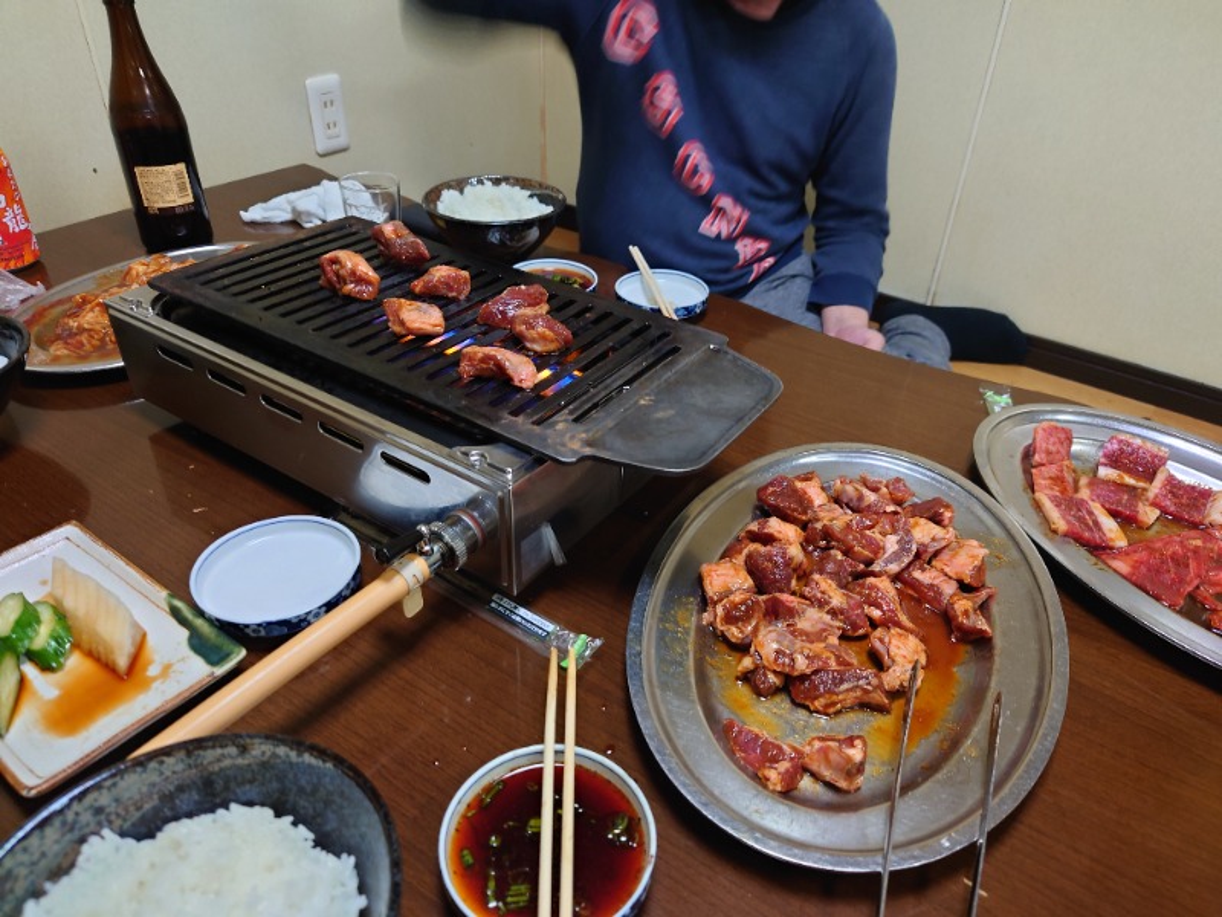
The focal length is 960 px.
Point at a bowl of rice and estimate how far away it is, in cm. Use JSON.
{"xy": [494, 214], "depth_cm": 89.1}
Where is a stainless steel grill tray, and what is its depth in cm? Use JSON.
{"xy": [573, 392], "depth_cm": 57.4}
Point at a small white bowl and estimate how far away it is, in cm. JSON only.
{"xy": [277, 575], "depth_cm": 55.7}
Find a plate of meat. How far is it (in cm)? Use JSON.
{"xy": [842, 651], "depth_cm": 53.7}
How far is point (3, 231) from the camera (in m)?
0.862
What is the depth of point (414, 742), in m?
0.491
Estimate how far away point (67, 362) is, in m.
0.737
